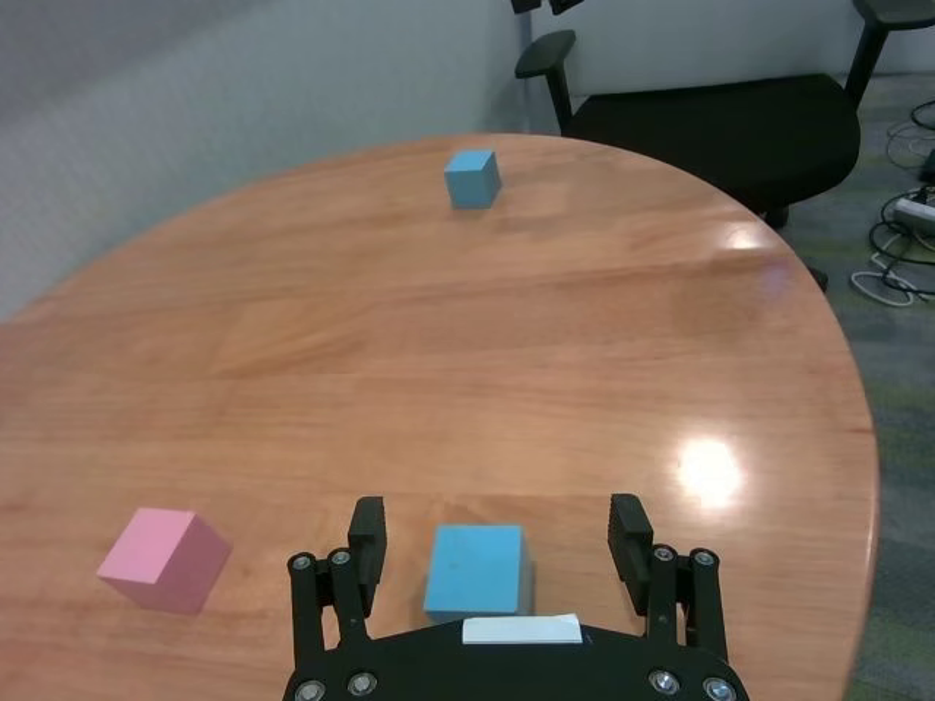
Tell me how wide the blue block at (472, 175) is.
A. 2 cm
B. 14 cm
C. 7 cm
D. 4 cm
D
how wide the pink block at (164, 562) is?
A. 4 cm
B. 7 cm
A
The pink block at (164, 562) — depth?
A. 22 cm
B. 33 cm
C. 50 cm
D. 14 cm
A
